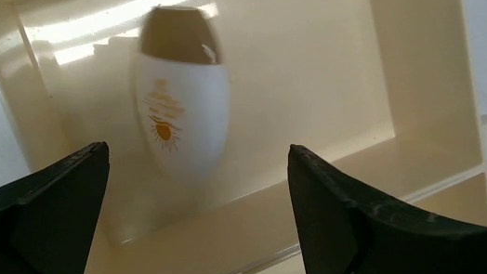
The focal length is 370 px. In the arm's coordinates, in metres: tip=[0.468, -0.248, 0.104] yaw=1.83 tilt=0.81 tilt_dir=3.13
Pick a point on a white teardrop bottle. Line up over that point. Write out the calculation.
White teardrop bottle: at (182, 84)
Where the gripper would land: (173, 129)
Error right in the picture ≈ 0.005 m
Error up in the picture ≈ 0.026 m
Picture right, in the arm's axes = (cos(yaw), sin(yaw)) = (cos(1.83), sin(1.83)) = (-0.256, 0.967)
Picture up, in the arm's axes = (-sin(yaw), cos(yaw)) = (-0.967, -0.256)
Move = error right × picture right + error up × picture up = 0.005 × (-0.256, 0.967) + 0.026 × (-0.967, -0.256) = (-0.026, -0.002) m
Target = tip + move = (0.468, -0.248) + (-0.026, -0.002) = (0.442, -0.250) m
Distance to move = √((-0.026)² + (-0.002)²) = 0.026 m
Lined up before moving (within 0.02 m)? 0.026 ≥ 0.02, so no
